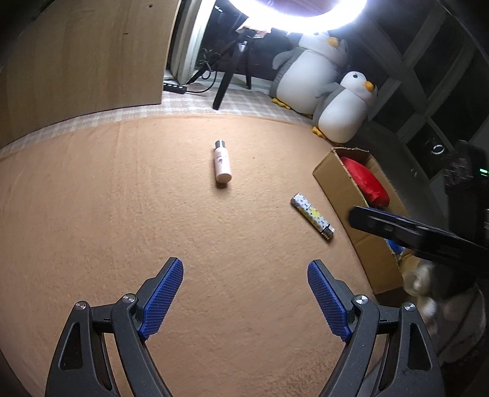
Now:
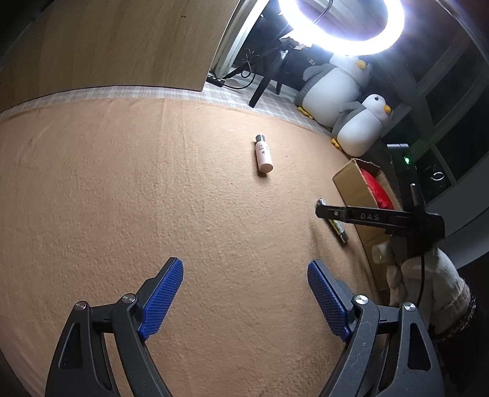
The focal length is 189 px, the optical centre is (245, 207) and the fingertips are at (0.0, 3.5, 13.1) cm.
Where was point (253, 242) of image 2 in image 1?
[209, 264]
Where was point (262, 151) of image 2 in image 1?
[219, 159]
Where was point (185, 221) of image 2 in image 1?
[138, 251]
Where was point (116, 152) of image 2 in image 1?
[77, 188]
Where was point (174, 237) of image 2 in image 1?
[128, 268]
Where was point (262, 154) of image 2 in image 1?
[219, 163]
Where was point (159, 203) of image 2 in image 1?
[114, 235]
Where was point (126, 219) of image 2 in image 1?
[87, 254]
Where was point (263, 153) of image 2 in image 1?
[221, 161]
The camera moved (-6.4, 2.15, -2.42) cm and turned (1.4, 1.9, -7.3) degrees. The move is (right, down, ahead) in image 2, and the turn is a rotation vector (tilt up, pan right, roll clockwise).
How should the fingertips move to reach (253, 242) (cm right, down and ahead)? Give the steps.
Same point in image 1: (209, 264)
Lens distortion: small
Without the rotation = (209, 264) rotated by (-1.4, -1.9, 7.3) degrees = (195, 264)
Shift in x = 195 - 253 = -58 px
Pixels from centre = 195 - 245 = -50 px
Depth = (focal length * move right - pixels from centre * move ahead) / shift = (189 * (-6.4) - (-50) * (-2.42)) / (-58) = (-1209.6 - 121) / (-58) = -1330.6 / (-58) = 22.9 cm
Right of the camera = (x - centre x) * depth / focal length = (253 - 245) * 22.9 / 189 = 1.0 cm
Down from the camera = (y - centre y) * depth / focal length = (242 - 207) * 22.9 / 189 = 4.2 cm
Offset = (right, down, depth) - fingertips = (1.0, 4.2, 22.9) - (0.0, 3.5, 13.1) = (1.0, 0.7, 9.8) cm
Between the fingers? no
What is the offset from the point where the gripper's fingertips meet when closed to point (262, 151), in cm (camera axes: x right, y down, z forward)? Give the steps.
Same point in image 1: (219, 159)
Lens distortion: small
Without the rotation = (219, 159) rotated by (-1.4, -1.9, 7.3) degrees = (219, 160)
Shift in x = 219 - 262 = -43 px
Pixels from centre = 219 - 245 = -26 px
Depth = (focal length * move right - pixels from centre * move ahead) / shift = (189 * (-6.4) - (-26) * (-2.42)) / (-43) = (-1209.6 - 62.92) / (-43) = -1272.52 / (-43) = 29.6 cm
Right of the camera ~ 2.8 cm
Down from the camera ~ -9.1 cm
Offset = (right, down, depth) - fingertips = (2.8, -9.1, 29.6) - (0.0, 3.5, 13.1) = (2.8, -12.6, 16.5) cm
Between the fingers? no
